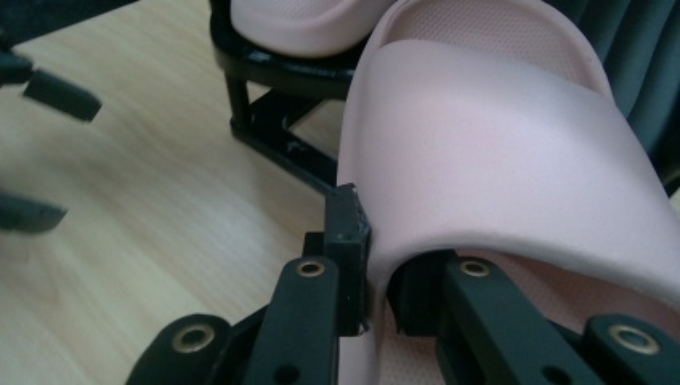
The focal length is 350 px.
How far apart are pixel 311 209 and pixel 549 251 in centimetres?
20.6

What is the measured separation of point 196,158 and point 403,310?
10.19 inches

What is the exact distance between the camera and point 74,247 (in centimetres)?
23.8

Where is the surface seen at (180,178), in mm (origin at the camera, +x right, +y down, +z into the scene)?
(-127, -11, 278)

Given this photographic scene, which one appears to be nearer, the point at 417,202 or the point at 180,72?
the point at 417,202

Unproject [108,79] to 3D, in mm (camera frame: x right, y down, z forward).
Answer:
(-231, -113, 346)

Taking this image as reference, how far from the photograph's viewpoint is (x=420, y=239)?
0.074m

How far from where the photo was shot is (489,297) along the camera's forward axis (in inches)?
2.39

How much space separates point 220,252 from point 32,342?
114mm

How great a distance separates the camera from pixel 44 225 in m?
0.186

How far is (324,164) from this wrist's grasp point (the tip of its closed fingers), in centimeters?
17.3

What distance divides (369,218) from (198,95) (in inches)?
12.11

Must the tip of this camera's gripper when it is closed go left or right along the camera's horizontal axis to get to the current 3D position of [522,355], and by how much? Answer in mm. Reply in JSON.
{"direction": "right", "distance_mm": 16}

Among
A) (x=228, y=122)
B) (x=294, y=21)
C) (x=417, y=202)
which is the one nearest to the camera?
(x=417, y=202)

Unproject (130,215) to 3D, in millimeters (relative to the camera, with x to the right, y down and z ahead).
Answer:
(-154, 17, 256)

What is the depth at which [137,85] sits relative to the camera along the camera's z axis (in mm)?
342

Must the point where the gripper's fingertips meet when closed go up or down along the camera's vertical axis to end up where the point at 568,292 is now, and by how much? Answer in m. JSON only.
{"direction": "down", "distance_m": 0.029}

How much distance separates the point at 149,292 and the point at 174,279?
1.6 centimetres

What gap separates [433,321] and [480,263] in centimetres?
1.7

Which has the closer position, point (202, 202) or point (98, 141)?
point (202, 202)

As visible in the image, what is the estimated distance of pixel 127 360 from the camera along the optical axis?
0.199m

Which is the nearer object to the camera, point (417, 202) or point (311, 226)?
point (417, 202)

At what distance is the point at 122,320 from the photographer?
212mm

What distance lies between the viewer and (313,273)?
0.069m

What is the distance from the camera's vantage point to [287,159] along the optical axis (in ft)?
0.929

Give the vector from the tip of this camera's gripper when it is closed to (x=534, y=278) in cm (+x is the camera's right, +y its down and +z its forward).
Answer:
(6.4, 2.6, 1.7)

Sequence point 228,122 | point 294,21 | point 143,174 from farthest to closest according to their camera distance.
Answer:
point 228,122
point 143,174
point 294,21
